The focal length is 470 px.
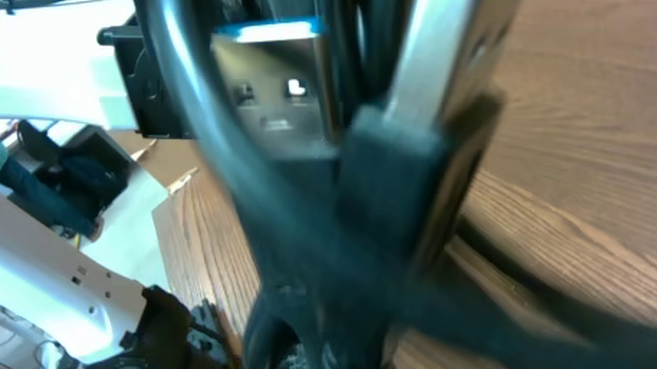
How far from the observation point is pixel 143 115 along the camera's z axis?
0.24m

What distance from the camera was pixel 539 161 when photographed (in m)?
0.51

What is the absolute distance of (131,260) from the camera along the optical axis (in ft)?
8.04

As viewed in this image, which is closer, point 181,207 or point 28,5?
point 28,5

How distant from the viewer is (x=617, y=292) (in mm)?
374

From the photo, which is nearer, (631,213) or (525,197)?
(631,213)

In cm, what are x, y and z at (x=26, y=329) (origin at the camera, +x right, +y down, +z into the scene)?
(-141.2, 68.0, 224.7)

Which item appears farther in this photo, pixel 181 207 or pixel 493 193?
pixel 181 207

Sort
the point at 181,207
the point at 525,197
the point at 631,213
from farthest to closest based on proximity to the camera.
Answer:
1. the point at 181,207
2. the point at 525,197
3. the point at 631,213

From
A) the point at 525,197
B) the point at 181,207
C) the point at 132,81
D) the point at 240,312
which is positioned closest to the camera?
the point at 132,81

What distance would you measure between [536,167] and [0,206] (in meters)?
0.50

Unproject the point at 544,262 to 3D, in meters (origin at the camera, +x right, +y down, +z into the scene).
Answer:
(0.202, 0.072, 0.428)

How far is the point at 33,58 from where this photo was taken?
0.755 feet

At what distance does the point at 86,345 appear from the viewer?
1.308ft

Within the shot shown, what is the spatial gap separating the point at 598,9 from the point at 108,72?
2.211 ft

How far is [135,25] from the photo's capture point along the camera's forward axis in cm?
22.0

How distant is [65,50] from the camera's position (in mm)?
226

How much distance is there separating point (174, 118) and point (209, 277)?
0.51 m

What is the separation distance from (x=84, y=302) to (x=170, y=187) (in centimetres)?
64.1

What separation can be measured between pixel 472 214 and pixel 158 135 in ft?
1.21

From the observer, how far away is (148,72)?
22.1cm

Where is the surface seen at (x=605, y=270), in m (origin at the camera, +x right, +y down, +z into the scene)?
(0.238, 0.074, 0.390)

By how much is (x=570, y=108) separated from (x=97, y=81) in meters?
0.51
